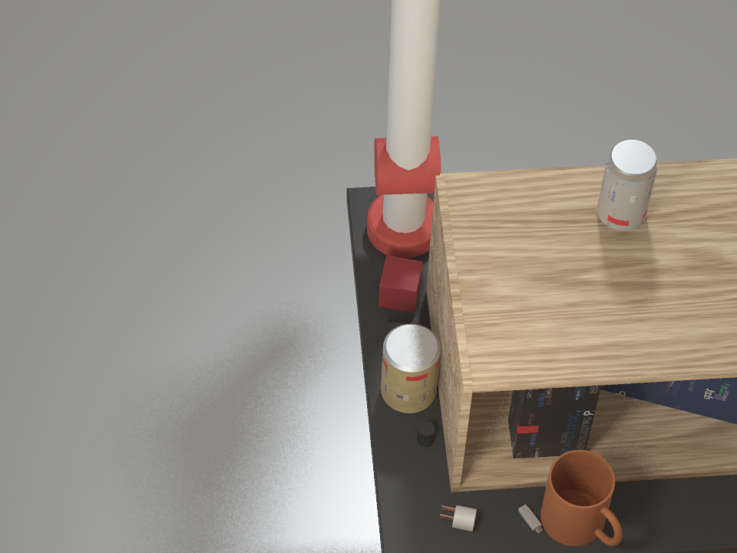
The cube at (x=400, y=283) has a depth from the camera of 2.5m.
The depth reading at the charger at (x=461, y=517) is 2.3m.
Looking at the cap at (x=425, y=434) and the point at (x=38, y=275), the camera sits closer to the cap at (x=425, y=434).
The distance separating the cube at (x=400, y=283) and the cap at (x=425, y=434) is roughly 0.2m.
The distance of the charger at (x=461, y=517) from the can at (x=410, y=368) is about 0.2m.
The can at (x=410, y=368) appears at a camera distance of 2.3m.
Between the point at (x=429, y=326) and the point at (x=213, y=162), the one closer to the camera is the point at (x=429, y=326).
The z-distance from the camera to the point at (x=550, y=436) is 2.3m.
